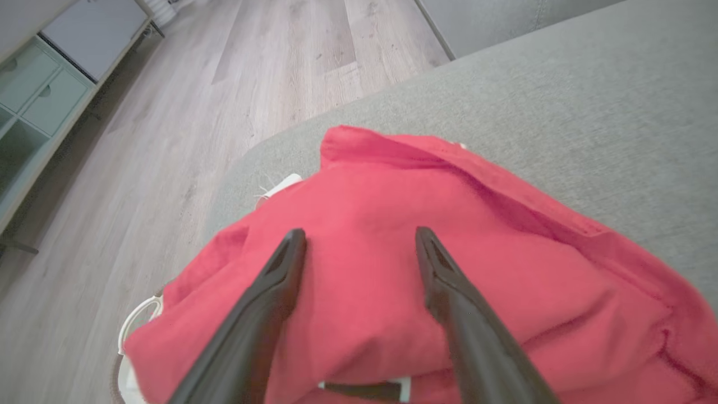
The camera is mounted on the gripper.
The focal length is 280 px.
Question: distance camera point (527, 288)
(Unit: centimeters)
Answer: 10 centimeters

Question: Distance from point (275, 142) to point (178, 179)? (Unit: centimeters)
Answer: 90 centimeters

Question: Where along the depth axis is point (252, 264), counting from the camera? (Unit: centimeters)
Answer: 10 centimeters

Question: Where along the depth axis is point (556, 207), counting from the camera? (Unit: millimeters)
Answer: 133 millimeters

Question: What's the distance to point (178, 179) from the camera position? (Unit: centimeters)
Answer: 101 centimeters

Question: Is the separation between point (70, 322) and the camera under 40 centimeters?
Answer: no

